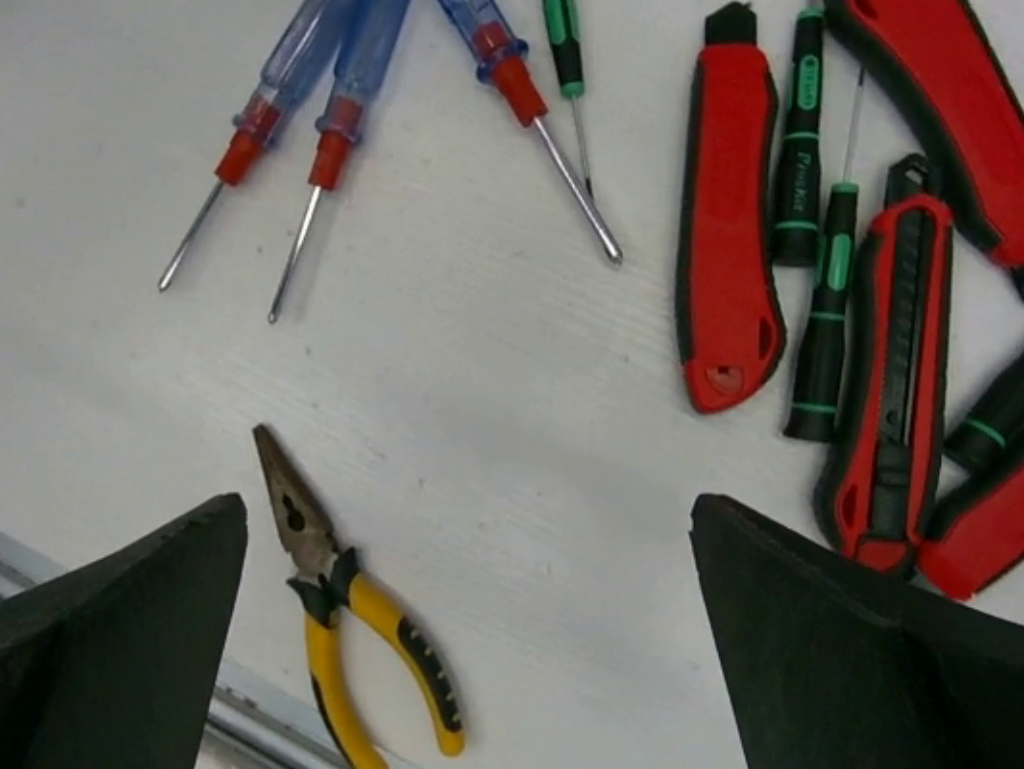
<question>Give an estimate of the distance between the yellow-handled pliers at column 323, row 664 and the green-and-black screwdrivers at column 827, row 314. I need it in inches. Round it. Reply in plain English.</question>
<answer>The 3D distance between the yellow-handled pliers and the green-and-black screwdrivers at column 827, row 314 comes to 10 inches.</answer>
<question>Give an estimate of the distance between the loose blue screwdrivers at column 341, row 45 and the red-handled tools at column 729, row 218. I need it in inches. Round it. Reply in plain English.</question>
<answer>The 3D distance between the loose blue screwdrivers at column 341, row 45 and the red-handled tools comes to 7 inches.</answer>
<question>Is the red-handled tools small enough across to fit a 2.1 inches opening?</question>
<answer>yes</answer>
<question>I'd like the real length of the red-handled tools, please. I need it in inches. Round it. Reply in plain English.</question>
<answer>The estimated length of the red-handled tools is 6 inches.</answer>
<question>Estimate how far from the lens the green-and-black screwdrivers at column 827, row 314 is. I need it in inches. Round it. Reply in plain English.</question>
<answer>From the viewpoint of this photo, the green-and-black screwdrivers at column 827, row 314 are 11 inches away.</answer>
